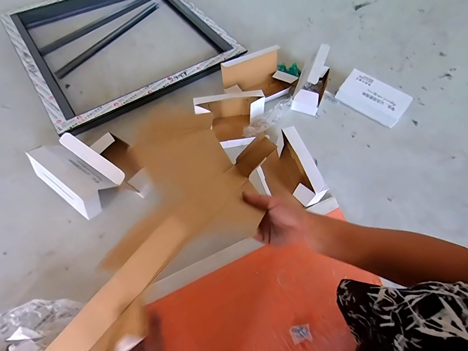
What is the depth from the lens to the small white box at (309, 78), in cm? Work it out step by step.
Edges: (325, 44), (302, 113)
Actual size across the line of sight ≈ 26.1 cm
Size in pixels = √((325 - 302)² + (113 - 44)²) = 73 px
Focal length ≈ 230 px
Distance from the camera = focal length × actual size / size in pixels = 230 × 26.1 / 73 = 82.2 cm
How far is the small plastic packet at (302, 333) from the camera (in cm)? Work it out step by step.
Edges: (290, 336), (310, 331)
Actual size across the line of sight ≈ 4.4 cm
Size in pixels = √((310 - 290)² + (336 - 331)²) = 21 px
Distance from the camera = focal length × actual size / size in pixels = 230 × 4.4 / 21 = 48.2 cm
